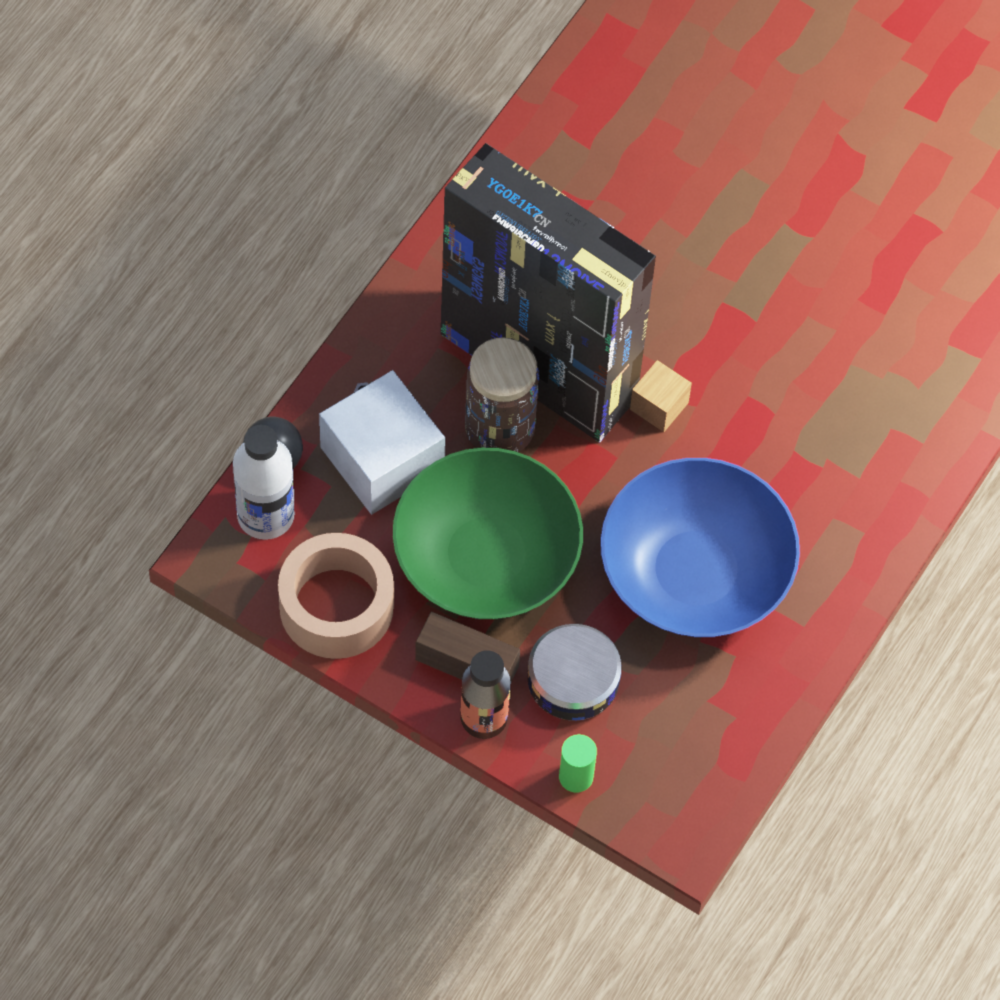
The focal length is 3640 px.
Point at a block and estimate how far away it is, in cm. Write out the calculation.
Position in the image: (459, 647)
Edges: (457, 677), (476, 631)
Size in the image = sqrt((476 - 457)^2 + (677 - 631)^2) = 50 px
True size: about 4.8 cm
Distance = focal length * true size / size in the image = 3640 * 4.8 / 50 = 349.4 cm
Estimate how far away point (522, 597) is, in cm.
338.0
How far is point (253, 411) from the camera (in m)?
4.479
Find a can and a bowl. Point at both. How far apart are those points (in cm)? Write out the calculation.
Can: pixel (574, 672), depth: about 332.3 cm
Bowl: pixel (487, 533), depth: about 341.8 cm
Difference across the image: about 14.9 cm
Depth difference = 341.8 - 332.3 = 9.5 cm
Distance = sqrt(difference across the image^2 + depth difference^2) = sqrt(14.9^2 + 9.5^2) = 17.7 cm
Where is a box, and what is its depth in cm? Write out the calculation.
Position in the image: (545, 287)
Edges: (443, 226), (642, 358)
Size in the image = sqrt((642 - 443)^2 + (358 - 226)^2) = 239 px
True size: about 22.9 cm
Distance = focal length * true size / size in the image = 3640 * 22.9 / 239 = 348.8 cm
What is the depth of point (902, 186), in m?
3.607
